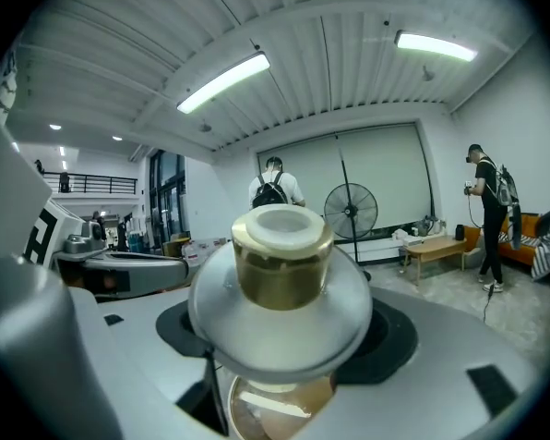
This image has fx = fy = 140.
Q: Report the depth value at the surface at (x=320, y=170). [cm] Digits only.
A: 250
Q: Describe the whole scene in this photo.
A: A wide, fisheye view shows a white room with a ribbed ceiling, bright lights and a large fan near a pale covered window. Two people wearing backpacks are standing in the room, with a wooden table and an orange sofa on the right. In the foreground, a gold and white cylindrical object stands in front of the grey gripper parts.
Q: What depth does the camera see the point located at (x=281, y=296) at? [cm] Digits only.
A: 6
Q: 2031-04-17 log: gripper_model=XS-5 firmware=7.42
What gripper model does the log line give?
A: The log line gives the gripper model as XS-5.
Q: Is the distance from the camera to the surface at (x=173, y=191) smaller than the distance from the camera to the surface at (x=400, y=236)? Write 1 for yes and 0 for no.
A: 0
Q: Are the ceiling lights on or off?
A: They are on.
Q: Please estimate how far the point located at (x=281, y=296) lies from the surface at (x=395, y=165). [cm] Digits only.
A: 310
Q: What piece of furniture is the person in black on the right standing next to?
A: An orange sofa.
